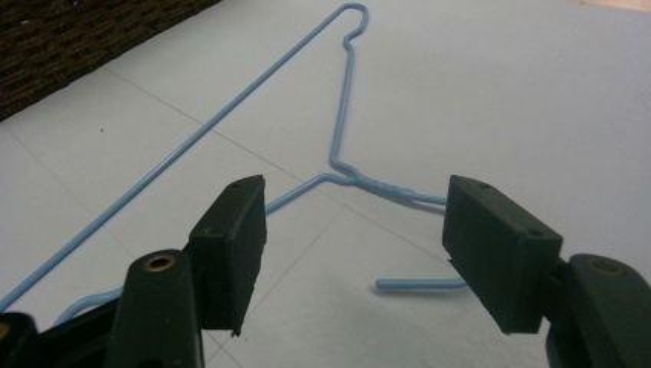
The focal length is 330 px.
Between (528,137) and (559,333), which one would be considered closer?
(559,333)

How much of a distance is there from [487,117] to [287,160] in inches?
5.27

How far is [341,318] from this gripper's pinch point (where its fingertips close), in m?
0.066

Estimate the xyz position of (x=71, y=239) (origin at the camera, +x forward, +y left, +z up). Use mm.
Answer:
(191, 146, -33)

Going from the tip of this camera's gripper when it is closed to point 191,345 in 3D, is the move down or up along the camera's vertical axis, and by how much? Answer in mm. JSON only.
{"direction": "down", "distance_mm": 17}

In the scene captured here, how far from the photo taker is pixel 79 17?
285 millimetres

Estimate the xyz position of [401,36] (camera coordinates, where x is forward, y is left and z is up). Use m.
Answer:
(0.293, -0.067, 0.130)

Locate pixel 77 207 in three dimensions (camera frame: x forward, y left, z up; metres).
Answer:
(0.207, 0.154, -0.015)

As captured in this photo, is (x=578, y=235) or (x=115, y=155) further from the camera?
(x=115, y=155)

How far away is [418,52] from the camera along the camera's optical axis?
0.274 m

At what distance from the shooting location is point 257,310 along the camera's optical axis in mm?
155

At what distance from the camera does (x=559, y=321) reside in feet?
0.208

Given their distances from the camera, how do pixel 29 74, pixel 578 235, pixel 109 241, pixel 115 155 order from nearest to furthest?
1. pixel 578 235
2. pixel 109 241
3. pixel 115 155
4. pixel 29 74

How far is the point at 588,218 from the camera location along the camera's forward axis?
16.7cm

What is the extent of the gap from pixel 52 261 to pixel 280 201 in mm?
129

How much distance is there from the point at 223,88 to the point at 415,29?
17.6 cm

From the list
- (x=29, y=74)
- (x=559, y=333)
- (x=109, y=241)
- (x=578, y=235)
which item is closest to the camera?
(x=559, y=333)

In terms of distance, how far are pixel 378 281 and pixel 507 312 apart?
0.085 metres

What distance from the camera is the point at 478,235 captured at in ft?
0.273

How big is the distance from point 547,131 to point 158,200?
244 mm

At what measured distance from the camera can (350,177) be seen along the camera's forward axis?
0.198 metres

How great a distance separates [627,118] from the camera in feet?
0.673

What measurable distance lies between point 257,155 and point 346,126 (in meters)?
0.063

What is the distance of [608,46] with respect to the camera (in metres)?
0.252

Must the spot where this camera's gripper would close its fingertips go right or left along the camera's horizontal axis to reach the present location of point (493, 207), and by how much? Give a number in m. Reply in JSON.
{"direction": "right", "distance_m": 0.031}

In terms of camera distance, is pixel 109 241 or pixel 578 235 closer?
pixel 578 235

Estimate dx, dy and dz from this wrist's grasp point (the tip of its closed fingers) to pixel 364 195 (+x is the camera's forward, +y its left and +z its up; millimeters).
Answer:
(78, -14, 0)
